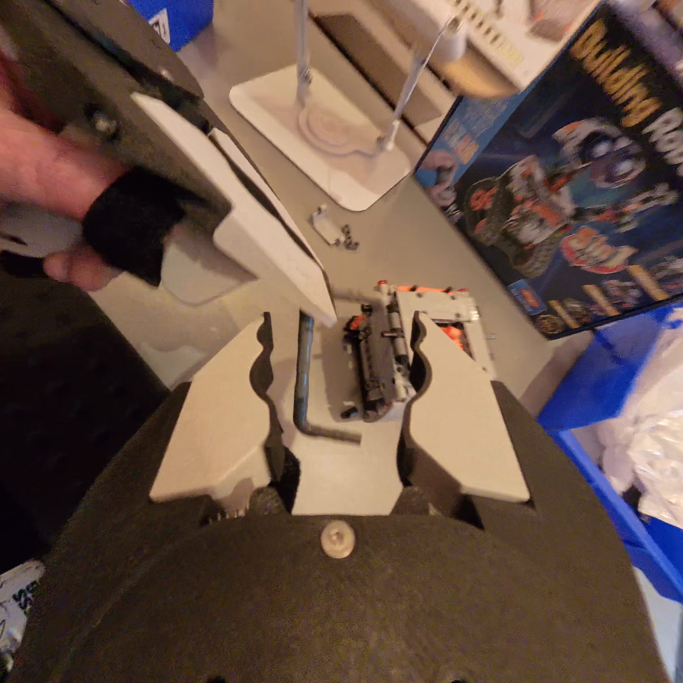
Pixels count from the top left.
**What's the 3D distance the spot at pixel column 28, row 42 to the spot at pixel column 281, row 413?**
9.3 in

**How distant is the spot at pixel column 173, row 491 from the spot at pixel column 40, row 456?**
7.9 in

**How far from the camera would you say the spot at pixel column 273, row 91 is?**
15.2 in

